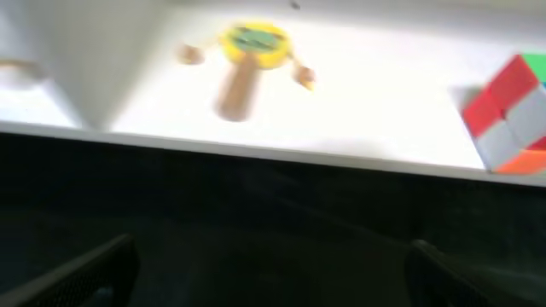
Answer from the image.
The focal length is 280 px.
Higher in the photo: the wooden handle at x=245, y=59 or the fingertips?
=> The wooden handle at x=245, y=59 is higher in the photo.
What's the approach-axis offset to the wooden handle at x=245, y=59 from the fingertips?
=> 14.4 centimetres ahead.
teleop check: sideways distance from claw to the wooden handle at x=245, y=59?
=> About 3.0 centimetres to the left.
